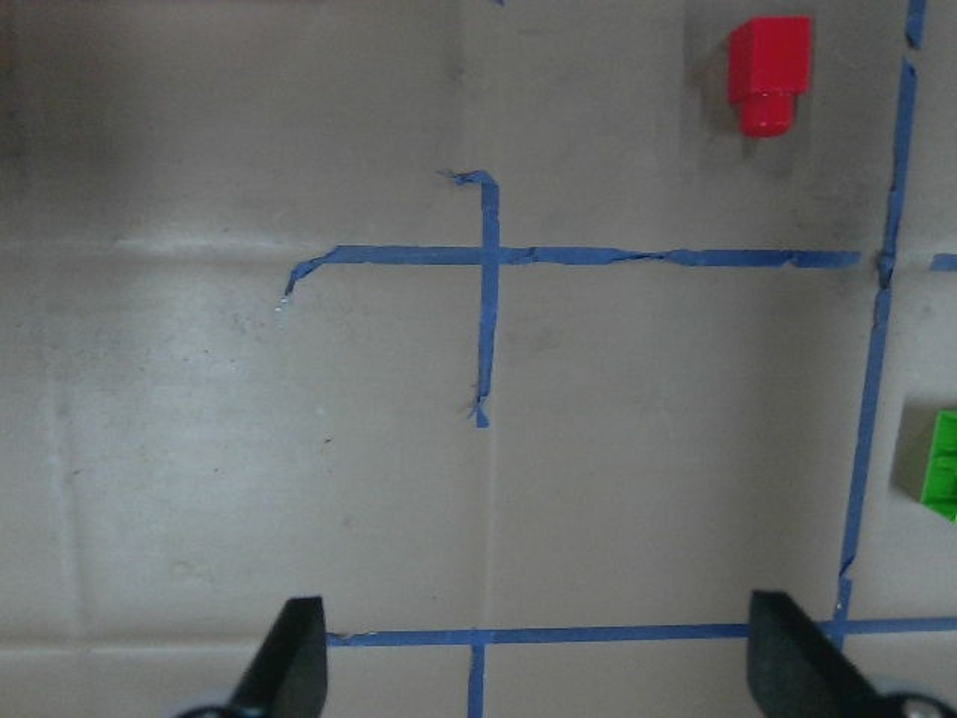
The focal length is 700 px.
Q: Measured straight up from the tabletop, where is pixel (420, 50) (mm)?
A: ~0 millimeters
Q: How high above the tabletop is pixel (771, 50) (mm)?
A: ~31 millimeters
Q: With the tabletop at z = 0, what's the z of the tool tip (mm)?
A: ~257 millimeters
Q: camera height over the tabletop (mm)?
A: ~402 millimeters
